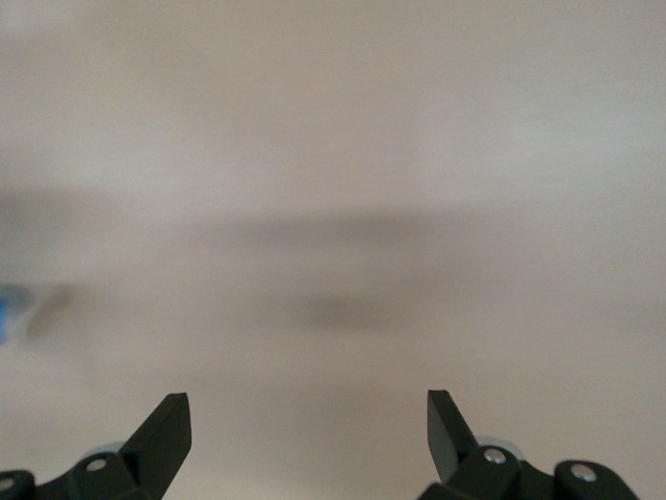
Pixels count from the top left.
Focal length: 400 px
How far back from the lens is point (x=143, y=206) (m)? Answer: 0.456 m or so.
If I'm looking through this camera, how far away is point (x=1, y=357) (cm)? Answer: The camera is 53.2 cm from point (x=1, y=357).
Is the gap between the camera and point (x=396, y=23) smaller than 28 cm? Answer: no
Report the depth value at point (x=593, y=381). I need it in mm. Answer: The camera is 356 mm from point (x=593, y=381).
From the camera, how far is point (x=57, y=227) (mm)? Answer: Maybe 483 mm.
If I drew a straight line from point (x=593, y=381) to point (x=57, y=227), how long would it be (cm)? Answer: Around 59.9 cm.
